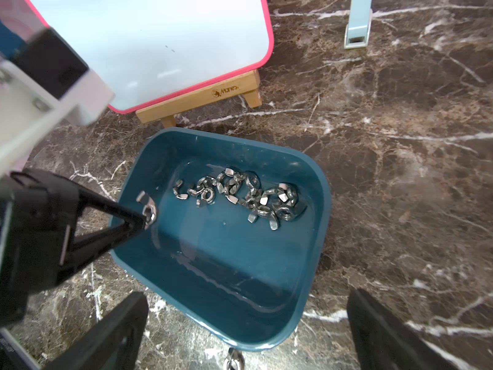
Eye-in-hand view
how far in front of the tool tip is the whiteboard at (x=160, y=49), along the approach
24.7 cm
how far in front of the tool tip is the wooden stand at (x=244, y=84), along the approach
22.2 cm
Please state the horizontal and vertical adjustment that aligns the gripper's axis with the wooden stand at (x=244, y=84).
left: 0.1 cm, up: 7.8 cm
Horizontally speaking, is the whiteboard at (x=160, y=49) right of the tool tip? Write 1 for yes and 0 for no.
0
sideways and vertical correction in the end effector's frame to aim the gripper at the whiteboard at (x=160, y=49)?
left: 10.9 cm, up: 11.5 cm
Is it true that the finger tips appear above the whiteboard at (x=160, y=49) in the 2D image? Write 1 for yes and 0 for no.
0
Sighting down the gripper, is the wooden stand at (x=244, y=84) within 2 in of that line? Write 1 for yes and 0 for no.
0
